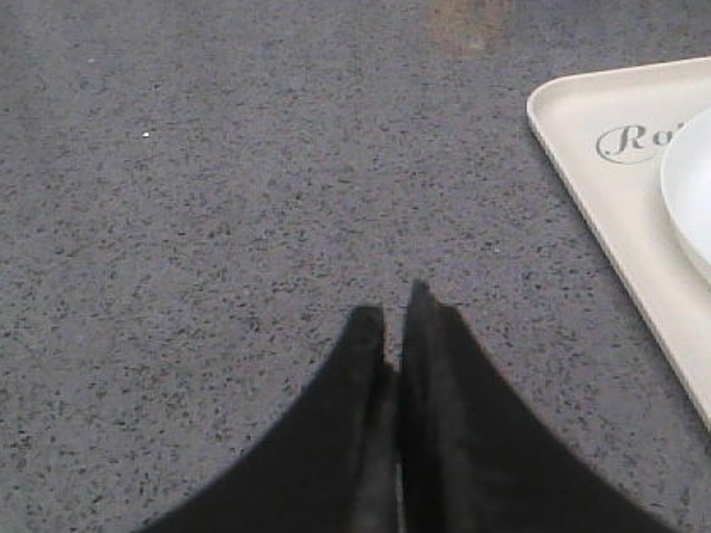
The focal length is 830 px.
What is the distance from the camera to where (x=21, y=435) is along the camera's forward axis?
0.304m

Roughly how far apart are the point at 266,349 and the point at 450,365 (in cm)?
22.7

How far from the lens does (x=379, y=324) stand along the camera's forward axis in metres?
0.117

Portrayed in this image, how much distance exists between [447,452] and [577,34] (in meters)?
0.473

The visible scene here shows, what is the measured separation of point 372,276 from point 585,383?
0.320 ft

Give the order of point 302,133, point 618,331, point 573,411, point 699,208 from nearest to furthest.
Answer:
point 573,411 < point 618,331 < point 699,208 < point 302,133

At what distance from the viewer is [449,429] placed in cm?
8.8

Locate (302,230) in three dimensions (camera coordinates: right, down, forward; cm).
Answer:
(-2.4, -1.6, 37.7)

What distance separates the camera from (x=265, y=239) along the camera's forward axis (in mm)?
373

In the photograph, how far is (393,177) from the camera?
40.2cm

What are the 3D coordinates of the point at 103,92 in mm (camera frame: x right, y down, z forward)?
(-146, -101, 488)

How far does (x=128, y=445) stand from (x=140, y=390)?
2.3cm

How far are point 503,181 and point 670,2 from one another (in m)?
0.240

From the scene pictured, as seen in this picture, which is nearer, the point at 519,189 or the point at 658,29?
the point at 519,189

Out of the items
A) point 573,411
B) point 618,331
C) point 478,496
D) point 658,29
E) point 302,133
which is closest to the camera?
point 478,496

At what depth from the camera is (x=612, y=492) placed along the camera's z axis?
7.4 cm

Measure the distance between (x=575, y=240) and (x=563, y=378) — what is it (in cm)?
7.8

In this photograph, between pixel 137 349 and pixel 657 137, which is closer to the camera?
pixel 137 349

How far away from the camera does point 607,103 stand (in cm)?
43.7

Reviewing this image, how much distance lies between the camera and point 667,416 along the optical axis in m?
0.287

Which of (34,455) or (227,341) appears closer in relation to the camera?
(34,455)

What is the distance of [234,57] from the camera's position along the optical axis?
512 mm

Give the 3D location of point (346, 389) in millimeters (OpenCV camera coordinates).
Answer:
(-1, 14, 97)
